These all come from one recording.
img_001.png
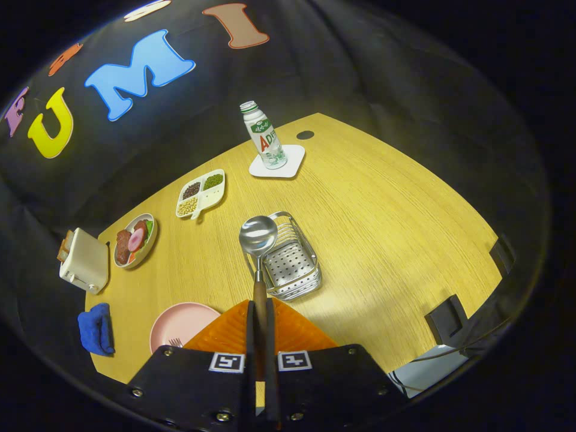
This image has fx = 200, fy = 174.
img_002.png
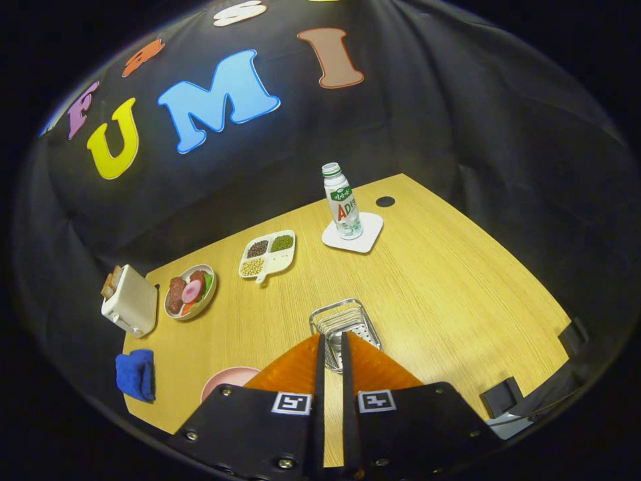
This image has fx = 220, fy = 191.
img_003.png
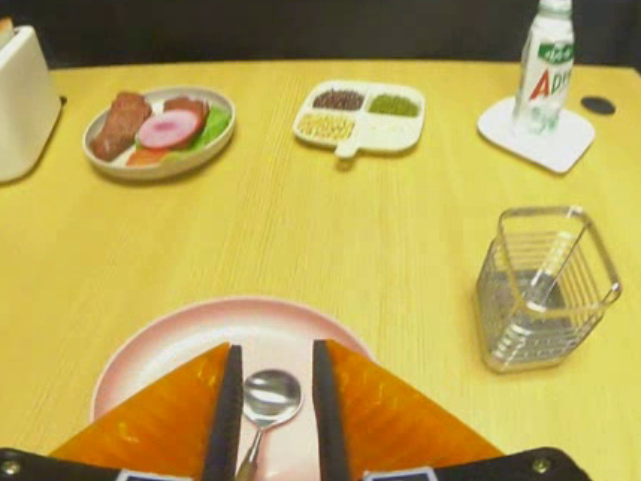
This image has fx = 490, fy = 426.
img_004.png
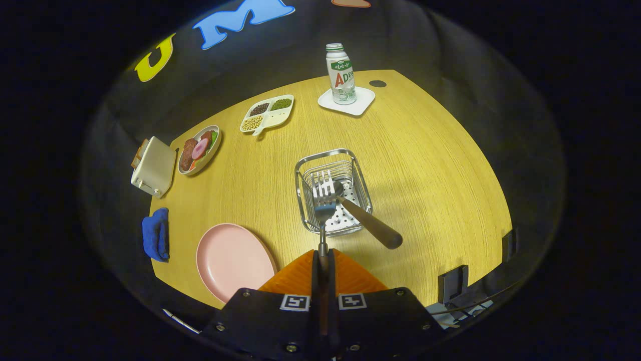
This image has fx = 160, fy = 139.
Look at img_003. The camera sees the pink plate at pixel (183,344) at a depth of 36.3cm.
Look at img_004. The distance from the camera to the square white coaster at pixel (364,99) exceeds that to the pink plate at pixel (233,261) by 12.7cm.
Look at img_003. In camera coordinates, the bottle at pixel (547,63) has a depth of 48.7cm.
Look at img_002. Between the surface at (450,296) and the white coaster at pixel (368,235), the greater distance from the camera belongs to the white coaster at pixel (368,235).
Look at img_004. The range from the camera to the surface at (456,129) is 28.0cm.
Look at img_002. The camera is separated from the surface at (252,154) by 62.6cm.
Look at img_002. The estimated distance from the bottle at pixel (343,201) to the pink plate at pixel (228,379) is 45.7cm.
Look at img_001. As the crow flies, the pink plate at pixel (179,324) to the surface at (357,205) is 40.3cm.
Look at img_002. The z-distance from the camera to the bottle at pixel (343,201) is 45.5cm.
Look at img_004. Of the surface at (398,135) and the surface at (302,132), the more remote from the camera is the surface at (302,132).
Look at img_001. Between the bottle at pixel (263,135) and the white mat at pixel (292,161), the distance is 10.8cm.
